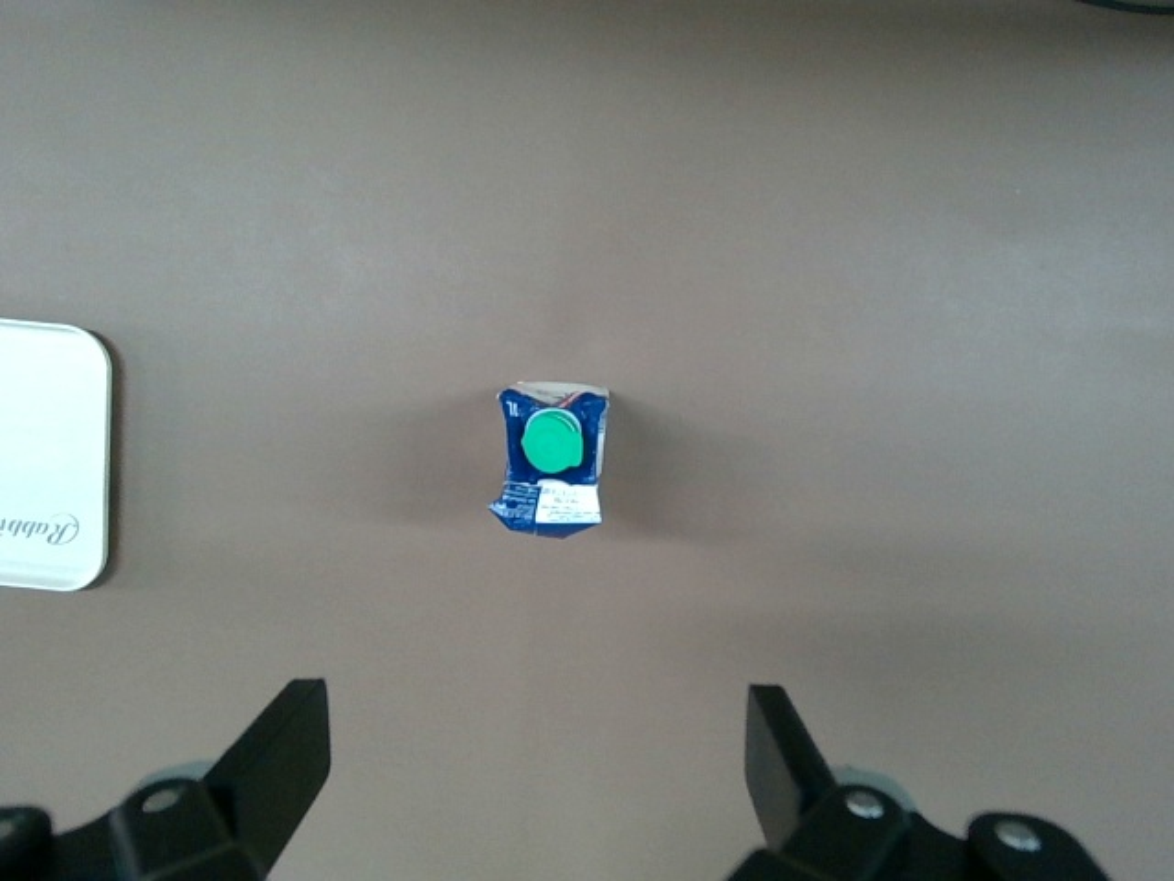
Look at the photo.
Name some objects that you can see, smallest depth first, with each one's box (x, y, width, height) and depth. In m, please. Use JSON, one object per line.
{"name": "blue milk carton", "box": [490, 382, 119, 156], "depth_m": 0.377}
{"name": "white plastic box", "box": [0, 319, 112, 272], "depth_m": 0.571}

